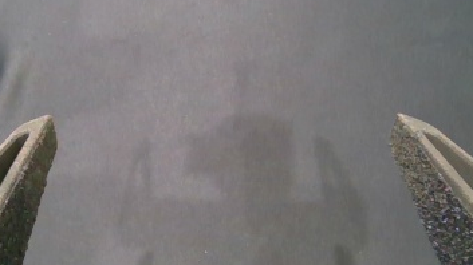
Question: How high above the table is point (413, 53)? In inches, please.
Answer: 0.0

